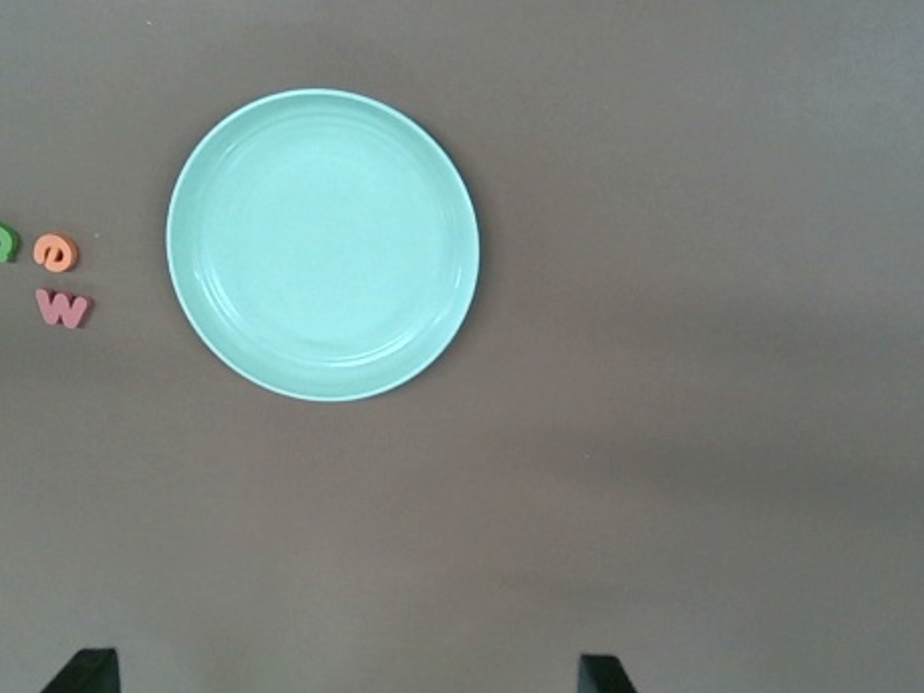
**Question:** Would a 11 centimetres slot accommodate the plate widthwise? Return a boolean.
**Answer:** False

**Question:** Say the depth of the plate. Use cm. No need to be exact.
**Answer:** Around 51 centimetres.

